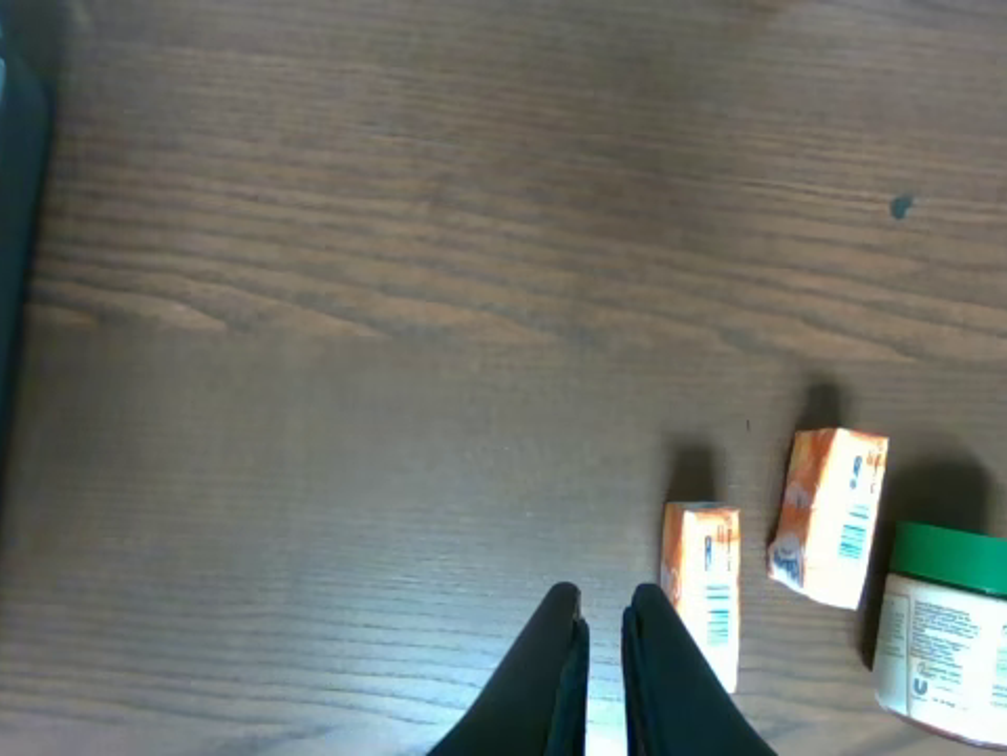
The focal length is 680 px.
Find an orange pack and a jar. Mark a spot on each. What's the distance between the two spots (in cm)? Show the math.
Orange pack: at (838, 460), depth ≈ 29.3 cm
Jar: at (963, 622), depth ≈ 28.0 cm
Difference in the image plane ≈ 8.1 cm
Depth difference = 29.3 - 28.0 = 1.3 cm
Distance = √(difference in the image plane² + depth difference²) = √(8.1² + 1.3²) = 8.2 cm
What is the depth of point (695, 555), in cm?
28.3
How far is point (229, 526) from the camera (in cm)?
31.7
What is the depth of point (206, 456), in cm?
31.9
